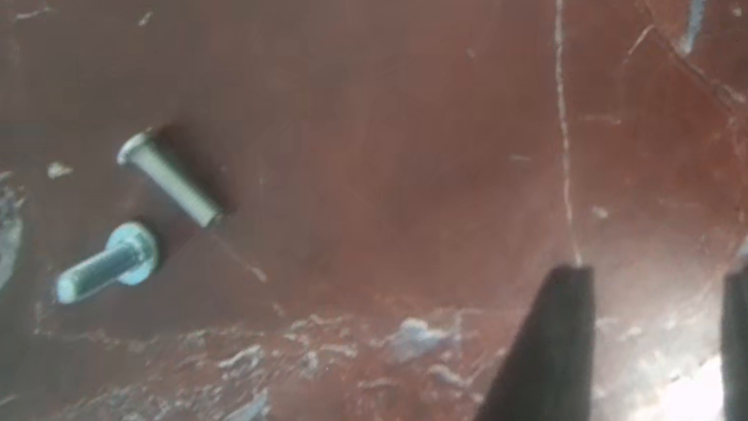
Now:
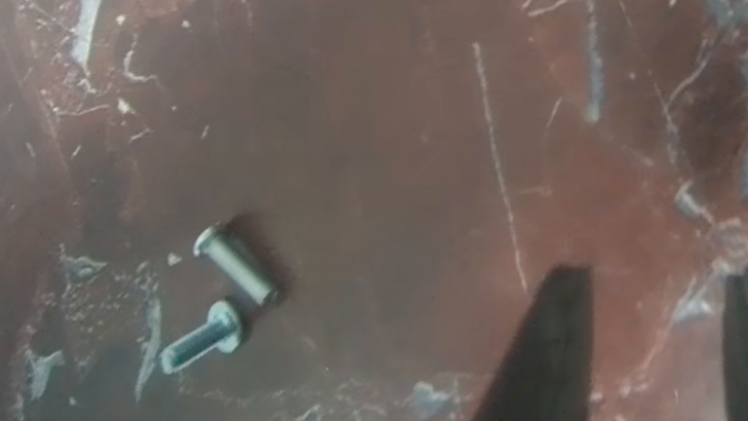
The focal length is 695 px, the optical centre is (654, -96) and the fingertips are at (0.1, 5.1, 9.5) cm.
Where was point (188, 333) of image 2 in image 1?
[86, 258]
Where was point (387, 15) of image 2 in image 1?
out of view
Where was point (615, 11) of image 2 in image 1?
out of view
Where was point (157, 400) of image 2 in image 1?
out of view
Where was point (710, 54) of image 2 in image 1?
out of view
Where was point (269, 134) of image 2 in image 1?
[245, 29]
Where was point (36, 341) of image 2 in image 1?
out of view
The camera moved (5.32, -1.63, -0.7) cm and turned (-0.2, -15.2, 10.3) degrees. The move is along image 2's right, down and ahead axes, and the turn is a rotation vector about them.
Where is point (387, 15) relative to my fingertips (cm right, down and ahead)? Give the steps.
In image 1: out of view, so can't triangulate
Depth by eye: about 14.6 cm
Right of the camera = (x - centre x) * depth / focal length = (387 - 654) * 14.6 / 695 = -5.6 cm
Down from the camera = (y - centre y) * depth / focal length = (15 - (-96)) * 14.6 / 695 = 2.3 cm
Offset = (right, down, depth) - fingertips = (-5.6, 2.3, 14.6) - (0.1, 5.1, 9.5) = (-5.7, -2.8, 5.1) cm
Is that point where the fingertips would close? no
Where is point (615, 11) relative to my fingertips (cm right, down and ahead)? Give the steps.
In image 1: out of view, so can't triangulate
Depth by eye: about 12.3 cm
Right of the camera = (x - centre x) * depth / focal length = (615 - 654) * 12.3 / 695 = -0.7 cm
Down from the camera = (y - centre y) * depth / focal length = (11 - (-96)) * 12.3 / 695 = 1.9 cm
Offset = (right, down, depth) - fingertips = (-0.7, 1.9, 12.3) - (0.1, 5.1, 9.5) = (-0.8, -3.2, 2.8) cm
Is that point where the fingertips would close? no
